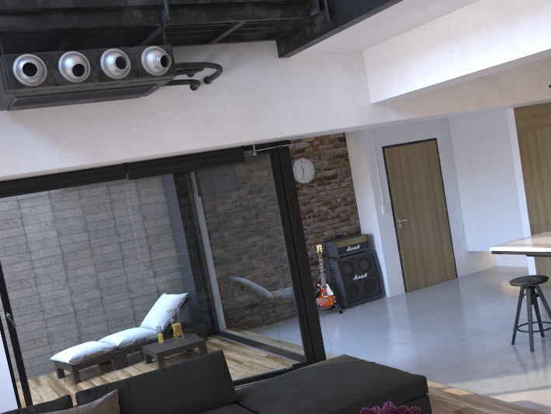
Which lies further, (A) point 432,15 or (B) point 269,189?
(B) point 269,189

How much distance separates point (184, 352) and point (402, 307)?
3.79m

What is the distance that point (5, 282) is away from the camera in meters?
5.79

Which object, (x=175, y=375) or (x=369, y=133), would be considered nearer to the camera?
(x=175, y=375)

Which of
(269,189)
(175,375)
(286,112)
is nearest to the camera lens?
(175,375)

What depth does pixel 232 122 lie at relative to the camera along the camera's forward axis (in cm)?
537

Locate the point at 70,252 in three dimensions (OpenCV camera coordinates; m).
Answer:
(-1.71, 0.38, 5.87)

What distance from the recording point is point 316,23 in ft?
16.4

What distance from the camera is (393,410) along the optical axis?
298cm

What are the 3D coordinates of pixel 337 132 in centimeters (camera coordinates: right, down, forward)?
(56, -68, 630)

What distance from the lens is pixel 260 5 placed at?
15.6 ft

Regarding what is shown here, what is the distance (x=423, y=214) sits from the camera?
396 inches

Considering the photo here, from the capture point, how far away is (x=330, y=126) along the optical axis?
5760mm

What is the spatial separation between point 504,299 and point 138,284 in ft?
15.3

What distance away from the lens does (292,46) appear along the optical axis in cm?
535

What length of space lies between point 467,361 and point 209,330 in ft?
7.74

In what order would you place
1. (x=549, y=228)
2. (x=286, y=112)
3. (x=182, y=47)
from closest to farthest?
(x=182, y=47) → (x=286, y=112) → (x=549, y=228)

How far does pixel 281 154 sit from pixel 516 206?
4635 mm

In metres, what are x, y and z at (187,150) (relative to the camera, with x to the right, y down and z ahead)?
(-0.65, -0.42, 5.21)

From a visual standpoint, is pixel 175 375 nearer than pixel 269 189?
Yes

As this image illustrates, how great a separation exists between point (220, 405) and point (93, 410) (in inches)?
32.3

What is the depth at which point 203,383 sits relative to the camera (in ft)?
14.3

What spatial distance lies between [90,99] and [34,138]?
17.7 inches
